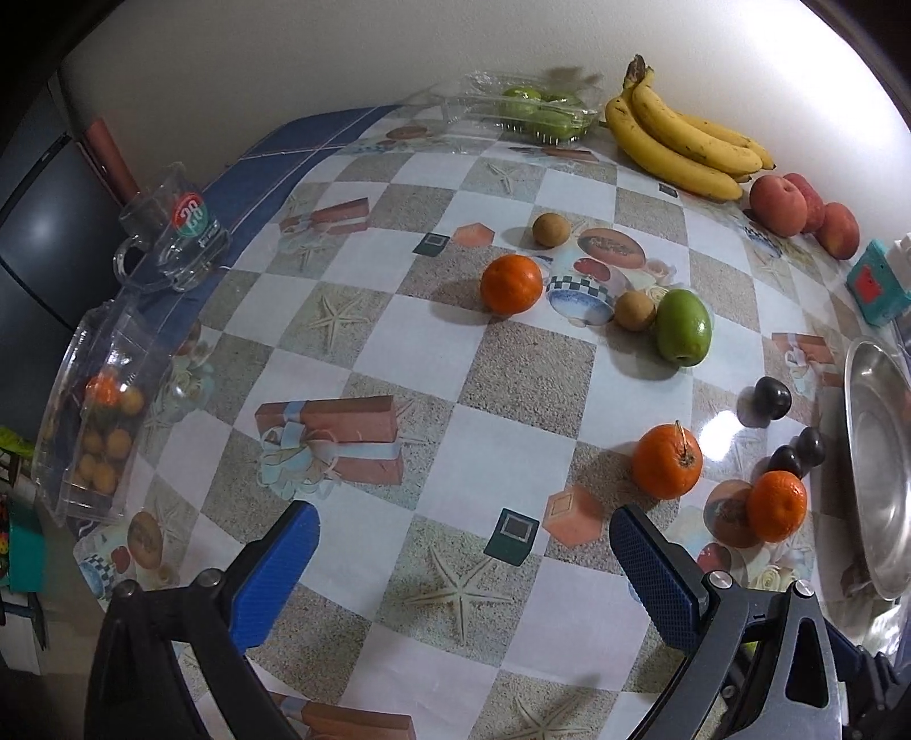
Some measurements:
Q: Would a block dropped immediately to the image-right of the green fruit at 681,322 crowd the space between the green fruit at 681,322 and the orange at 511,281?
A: no
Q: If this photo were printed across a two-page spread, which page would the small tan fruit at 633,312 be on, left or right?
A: right
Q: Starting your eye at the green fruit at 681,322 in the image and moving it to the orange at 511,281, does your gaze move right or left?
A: left
